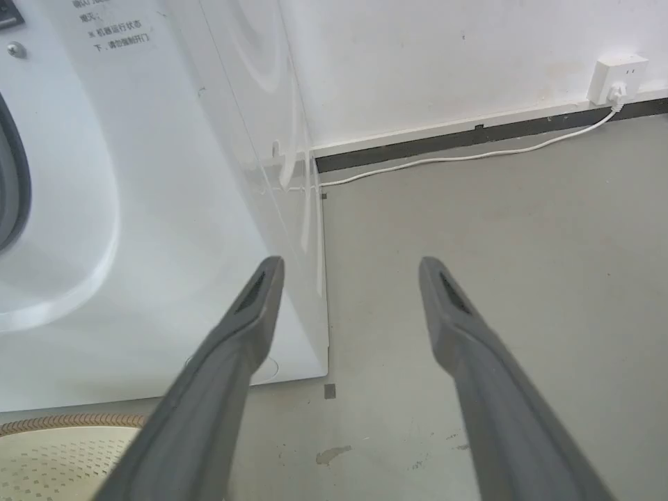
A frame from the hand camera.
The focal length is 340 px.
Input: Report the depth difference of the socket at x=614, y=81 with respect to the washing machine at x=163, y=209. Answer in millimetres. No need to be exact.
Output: 443
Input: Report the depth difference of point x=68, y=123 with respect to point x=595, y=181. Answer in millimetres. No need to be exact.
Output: -443
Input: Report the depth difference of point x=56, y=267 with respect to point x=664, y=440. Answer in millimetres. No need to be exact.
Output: -60
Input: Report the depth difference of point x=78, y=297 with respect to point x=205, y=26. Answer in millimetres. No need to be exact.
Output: 116
